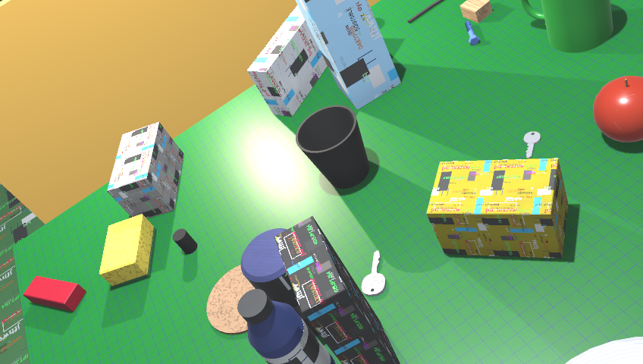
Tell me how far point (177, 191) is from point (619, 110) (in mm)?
613

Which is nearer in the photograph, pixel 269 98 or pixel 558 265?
pixel 558 265

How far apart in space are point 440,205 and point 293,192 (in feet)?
0.875

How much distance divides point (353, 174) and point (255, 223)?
151 millimetres

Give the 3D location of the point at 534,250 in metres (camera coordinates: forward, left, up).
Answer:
(0.696, -0.218, -0.070)

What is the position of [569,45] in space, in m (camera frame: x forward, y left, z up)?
(0.873, -0.319, 0.176)

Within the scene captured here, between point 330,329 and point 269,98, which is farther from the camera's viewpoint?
point 269,98

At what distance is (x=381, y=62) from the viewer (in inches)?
37.08

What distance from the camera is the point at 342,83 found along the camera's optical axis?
96.3 cm

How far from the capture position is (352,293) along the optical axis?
1.889 feet

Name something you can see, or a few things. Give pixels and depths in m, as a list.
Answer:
- key [531, 142]: 0.806 m
- box [288, 66]: 0.999 m

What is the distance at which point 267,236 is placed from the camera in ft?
2.305

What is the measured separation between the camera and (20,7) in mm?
1108

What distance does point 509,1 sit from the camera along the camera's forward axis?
100.2cm

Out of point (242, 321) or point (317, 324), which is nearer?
point (317, 324)

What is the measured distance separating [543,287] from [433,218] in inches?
5.05

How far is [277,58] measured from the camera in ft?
3.207

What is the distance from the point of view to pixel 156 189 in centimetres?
95.5
